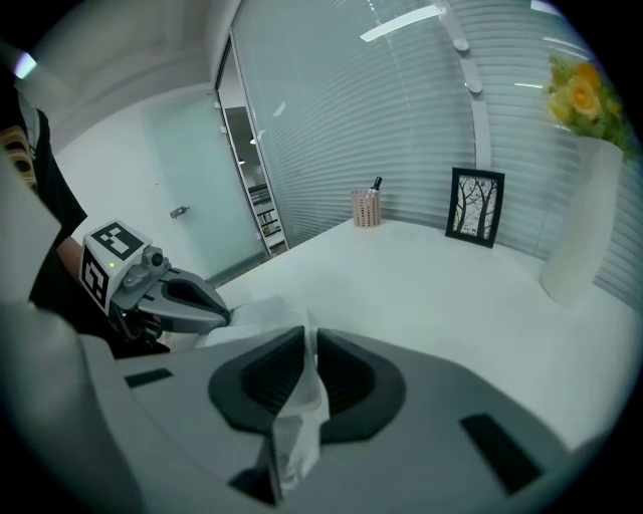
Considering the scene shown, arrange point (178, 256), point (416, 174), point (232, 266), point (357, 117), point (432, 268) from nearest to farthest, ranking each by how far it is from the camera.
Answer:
point (432, 268), point (416, 174), point (357, 117), point (178, 256), point (232, 266)

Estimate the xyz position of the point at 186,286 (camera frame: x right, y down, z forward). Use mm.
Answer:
(-167, 41, 163)

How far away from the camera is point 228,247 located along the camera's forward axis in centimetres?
171.5

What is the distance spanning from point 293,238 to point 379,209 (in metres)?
0.782

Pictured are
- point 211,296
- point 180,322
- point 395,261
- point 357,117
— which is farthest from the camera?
point 357,117

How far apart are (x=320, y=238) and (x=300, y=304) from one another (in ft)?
0.756

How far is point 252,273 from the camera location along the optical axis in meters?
0.330

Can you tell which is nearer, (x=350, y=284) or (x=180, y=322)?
(x=180, y=322)

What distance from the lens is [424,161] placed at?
0.284m

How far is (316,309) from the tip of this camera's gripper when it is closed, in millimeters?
102

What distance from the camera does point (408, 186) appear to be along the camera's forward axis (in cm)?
34.9

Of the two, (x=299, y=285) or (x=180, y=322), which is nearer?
(x=180, y=322)

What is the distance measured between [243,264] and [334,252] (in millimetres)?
1844

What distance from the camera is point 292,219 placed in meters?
0.971

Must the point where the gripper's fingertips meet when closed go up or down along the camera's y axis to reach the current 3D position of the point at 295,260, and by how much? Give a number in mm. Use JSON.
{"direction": "up", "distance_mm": 43}

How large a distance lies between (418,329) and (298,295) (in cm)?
17.3

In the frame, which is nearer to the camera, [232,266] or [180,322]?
[180,322]

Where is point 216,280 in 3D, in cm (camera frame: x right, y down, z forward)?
(-122.0, 31.1, 170.1)

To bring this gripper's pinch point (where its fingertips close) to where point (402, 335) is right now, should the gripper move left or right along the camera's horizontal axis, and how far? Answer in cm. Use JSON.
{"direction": "right", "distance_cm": 10.5}

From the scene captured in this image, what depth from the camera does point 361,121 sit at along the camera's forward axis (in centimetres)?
34.8

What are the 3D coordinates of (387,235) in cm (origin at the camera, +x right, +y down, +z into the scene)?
(18.0, -5.0, 34.5)

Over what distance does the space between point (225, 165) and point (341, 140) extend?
1641 millimetres

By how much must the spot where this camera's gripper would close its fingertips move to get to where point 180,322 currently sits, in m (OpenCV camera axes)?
(-0.135, 0.018, 0.015)

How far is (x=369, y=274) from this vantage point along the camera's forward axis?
242 mm

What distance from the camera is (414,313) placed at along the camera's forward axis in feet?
0.523

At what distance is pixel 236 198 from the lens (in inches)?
64.46

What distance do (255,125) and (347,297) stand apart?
3.822ft
